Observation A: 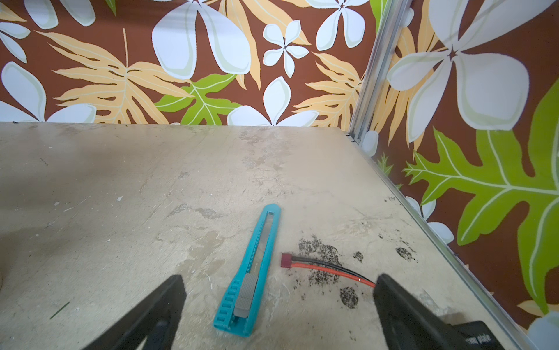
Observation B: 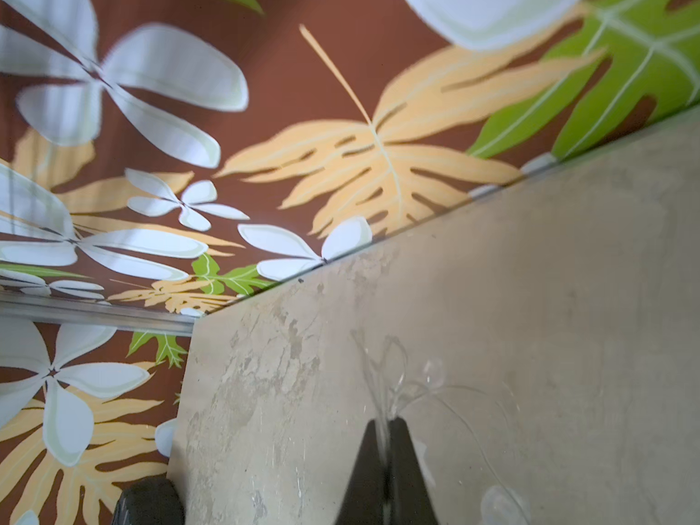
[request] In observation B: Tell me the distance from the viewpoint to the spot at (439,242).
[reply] 260 mm
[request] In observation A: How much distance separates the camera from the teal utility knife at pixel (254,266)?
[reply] 206 mm
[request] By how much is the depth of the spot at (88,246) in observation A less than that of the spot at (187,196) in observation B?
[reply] 74 mm
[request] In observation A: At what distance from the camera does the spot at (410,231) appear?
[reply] 266 mm
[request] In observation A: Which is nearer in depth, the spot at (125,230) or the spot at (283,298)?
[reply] the spot at (283,298)
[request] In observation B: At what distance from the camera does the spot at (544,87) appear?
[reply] 164 mm
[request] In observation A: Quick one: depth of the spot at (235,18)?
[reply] 372 mm
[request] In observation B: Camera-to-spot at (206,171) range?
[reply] 254 mm
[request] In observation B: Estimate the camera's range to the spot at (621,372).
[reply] 150 mm
